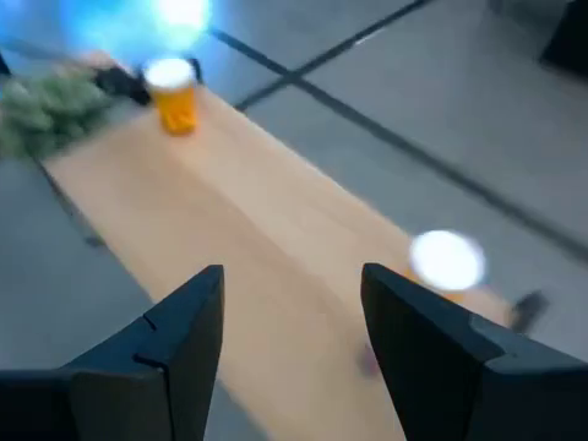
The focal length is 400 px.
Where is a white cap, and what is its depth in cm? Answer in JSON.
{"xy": [445, 255], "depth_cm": 25.4}
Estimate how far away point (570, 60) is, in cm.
203.5
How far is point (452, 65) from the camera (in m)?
2.190
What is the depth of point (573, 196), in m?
1.633
